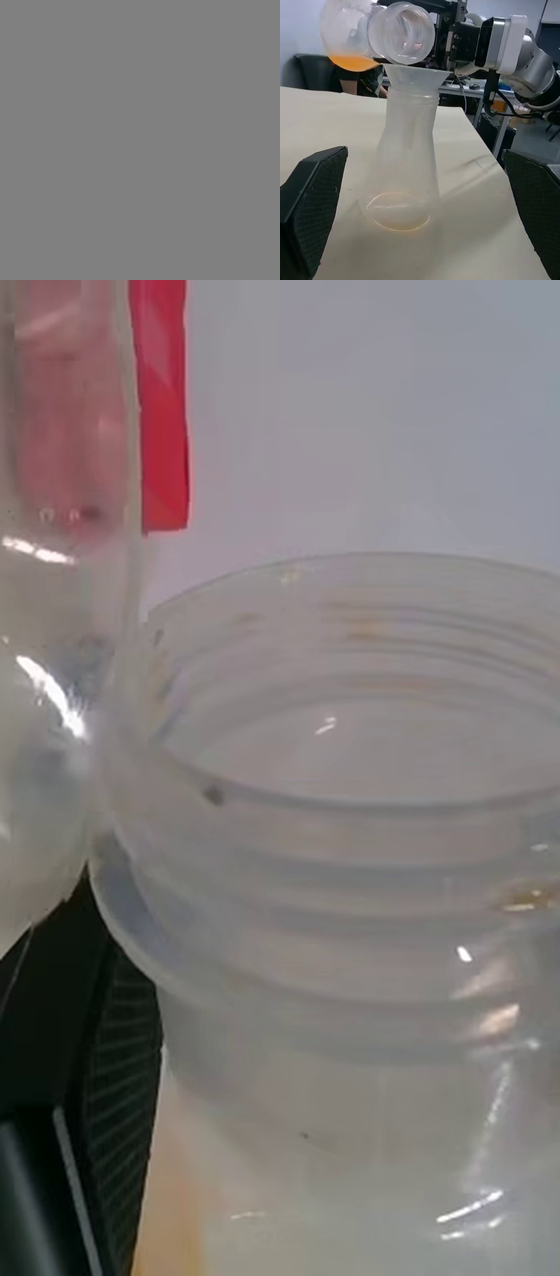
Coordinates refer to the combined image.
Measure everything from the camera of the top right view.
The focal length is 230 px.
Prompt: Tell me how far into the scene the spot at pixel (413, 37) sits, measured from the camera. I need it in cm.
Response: 17.9

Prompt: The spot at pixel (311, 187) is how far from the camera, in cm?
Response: 6.3

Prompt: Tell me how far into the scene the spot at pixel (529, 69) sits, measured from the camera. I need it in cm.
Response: 28.8

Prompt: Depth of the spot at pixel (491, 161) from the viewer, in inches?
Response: 17.0

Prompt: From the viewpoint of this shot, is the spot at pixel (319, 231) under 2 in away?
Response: nope

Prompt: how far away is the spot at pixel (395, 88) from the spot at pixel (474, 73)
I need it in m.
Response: 0.122

